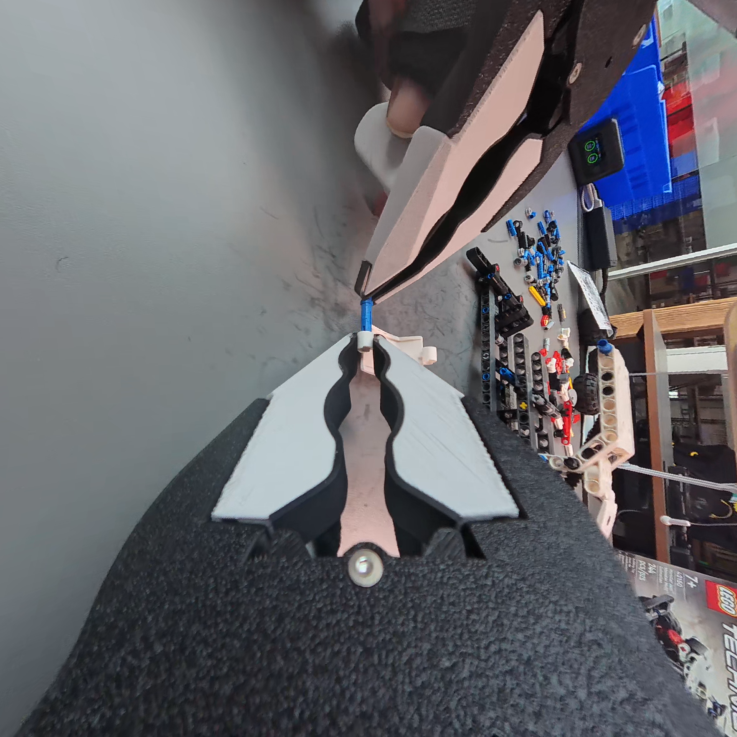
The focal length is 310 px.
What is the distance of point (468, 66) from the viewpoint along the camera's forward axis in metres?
0.094

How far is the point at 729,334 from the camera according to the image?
36.3 cm

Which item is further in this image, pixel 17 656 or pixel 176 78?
pixel 176 78

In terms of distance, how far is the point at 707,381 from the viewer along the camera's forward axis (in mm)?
2947

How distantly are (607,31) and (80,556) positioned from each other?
0.238 meters

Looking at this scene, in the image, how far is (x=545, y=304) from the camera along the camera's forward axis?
350 millimetres

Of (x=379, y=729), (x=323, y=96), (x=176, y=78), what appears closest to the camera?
(x=379, y=729)

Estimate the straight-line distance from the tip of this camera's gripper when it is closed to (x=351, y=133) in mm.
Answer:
112

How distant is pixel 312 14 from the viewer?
151mm

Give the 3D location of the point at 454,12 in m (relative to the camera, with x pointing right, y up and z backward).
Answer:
(0.027, 0.113, -0.098)

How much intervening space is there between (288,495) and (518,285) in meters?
0.313

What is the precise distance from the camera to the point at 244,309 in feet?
0.391

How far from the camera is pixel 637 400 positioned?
1527 mm

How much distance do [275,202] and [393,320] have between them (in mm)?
83

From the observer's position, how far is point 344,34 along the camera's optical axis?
0.541ft

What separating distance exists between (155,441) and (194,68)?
0.435 feet

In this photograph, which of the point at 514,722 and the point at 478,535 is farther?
the point at 478,535

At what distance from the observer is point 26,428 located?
7.9 cm

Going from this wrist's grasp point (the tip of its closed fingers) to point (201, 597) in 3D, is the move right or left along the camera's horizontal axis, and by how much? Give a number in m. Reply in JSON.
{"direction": "left", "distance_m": 0.026}

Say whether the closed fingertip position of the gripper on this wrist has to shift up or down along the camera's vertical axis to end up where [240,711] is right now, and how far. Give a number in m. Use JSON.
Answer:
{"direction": "down", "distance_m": 0.057}

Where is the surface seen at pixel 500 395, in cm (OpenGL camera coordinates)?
(9.6, -2.0, -22.4)

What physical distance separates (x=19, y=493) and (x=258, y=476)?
6.2 cm

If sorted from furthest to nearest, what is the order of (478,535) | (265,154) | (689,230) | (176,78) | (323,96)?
1. (689,230)
2. (323,96)
3. (265,154)
4. (176,78)
5. (478,535)

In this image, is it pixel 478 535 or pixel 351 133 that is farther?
pixel 351 133

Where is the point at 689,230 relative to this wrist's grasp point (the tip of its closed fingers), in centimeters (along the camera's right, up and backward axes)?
(376.7, 160.0, -347.5)

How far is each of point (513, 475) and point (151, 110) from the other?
15.5cm

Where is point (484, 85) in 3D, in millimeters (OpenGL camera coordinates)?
(36, 88, -96)
